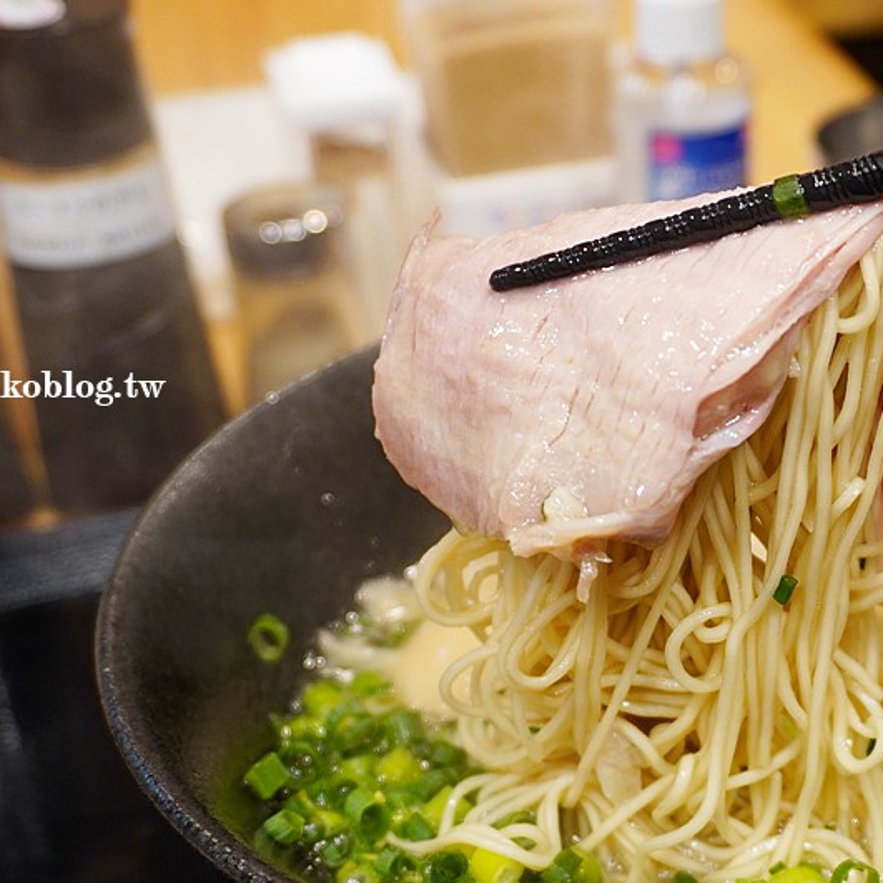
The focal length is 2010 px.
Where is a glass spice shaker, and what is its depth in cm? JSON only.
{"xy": [291, 281], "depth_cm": 52.5}
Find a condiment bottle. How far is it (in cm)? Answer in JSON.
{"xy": [360, 152], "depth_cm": 57.0}
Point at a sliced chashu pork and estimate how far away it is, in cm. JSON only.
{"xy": [695, 391], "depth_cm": 31.4}
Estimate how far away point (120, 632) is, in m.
0.343
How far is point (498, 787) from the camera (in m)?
0.376
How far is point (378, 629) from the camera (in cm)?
42.4
